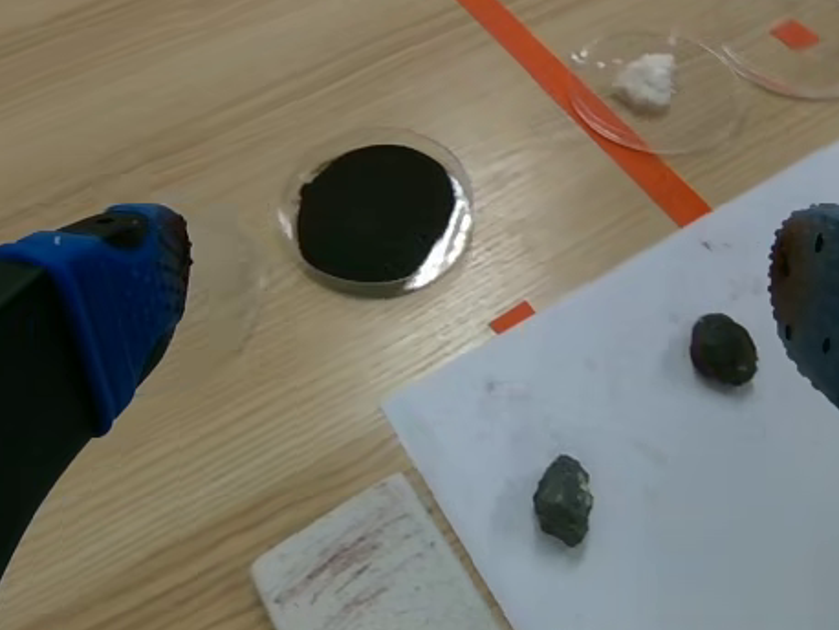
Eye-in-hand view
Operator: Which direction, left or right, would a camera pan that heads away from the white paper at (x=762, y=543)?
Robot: left
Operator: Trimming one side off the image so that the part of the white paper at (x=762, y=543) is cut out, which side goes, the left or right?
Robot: right
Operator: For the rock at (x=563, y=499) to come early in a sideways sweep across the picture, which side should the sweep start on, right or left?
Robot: right
